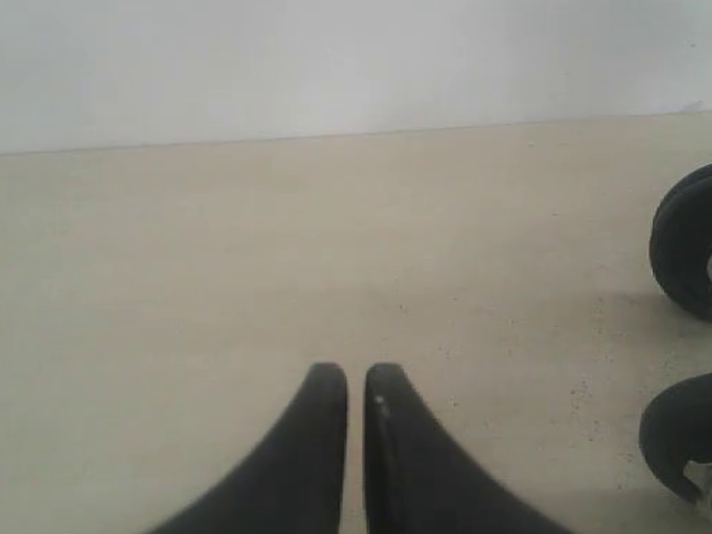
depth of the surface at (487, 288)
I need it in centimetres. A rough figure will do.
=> 46
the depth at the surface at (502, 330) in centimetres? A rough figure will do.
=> 42
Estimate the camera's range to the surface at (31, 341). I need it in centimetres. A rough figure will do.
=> 44
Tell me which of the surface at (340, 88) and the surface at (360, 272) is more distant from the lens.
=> surface at (340, 88)
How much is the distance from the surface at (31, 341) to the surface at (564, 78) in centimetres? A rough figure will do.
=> 50
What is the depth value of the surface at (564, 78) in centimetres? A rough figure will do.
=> 65
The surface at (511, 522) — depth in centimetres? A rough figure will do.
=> 7
